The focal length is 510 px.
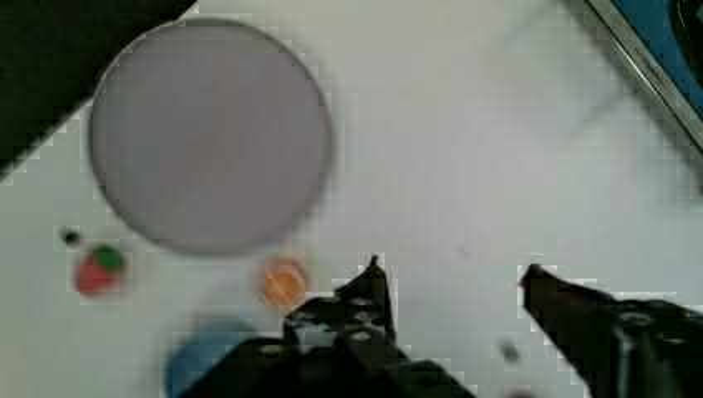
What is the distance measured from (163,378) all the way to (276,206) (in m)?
0.216

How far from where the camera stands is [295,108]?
0.544 metres

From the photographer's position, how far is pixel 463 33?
55.2 cm

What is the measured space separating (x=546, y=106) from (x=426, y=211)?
0.170 metres

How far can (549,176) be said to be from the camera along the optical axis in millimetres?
547

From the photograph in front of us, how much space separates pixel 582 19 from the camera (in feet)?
1.817

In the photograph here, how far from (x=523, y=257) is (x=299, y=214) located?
24.2 centimetres

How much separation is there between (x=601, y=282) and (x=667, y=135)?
0.173 metres

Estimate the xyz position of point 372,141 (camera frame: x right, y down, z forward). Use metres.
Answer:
(0.014, -0.056, 0.552)

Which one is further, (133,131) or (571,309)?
(133,131)

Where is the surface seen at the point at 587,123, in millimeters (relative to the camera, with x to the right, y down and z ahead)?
(244, -75, 549)

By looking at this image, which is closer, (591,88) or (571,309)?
(571,309)

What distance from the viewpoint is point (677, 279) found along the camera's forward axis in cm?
54.1

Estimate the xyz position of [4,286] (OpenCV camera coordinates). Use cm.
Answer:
(-37.6, 9.8, 54.2)

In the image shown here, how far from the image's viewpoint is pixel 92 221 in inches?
21.49

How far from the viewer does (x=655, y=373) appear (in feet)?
0.340

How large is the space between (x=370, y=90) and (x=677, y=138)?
0.331 meters

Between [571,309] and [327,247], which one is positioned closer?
[571,309]

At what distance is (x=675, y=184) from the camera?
545 millimetres

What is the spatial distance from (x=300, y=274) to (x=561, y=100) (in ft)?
1.098

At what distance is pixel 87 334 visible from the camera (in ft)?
1.783
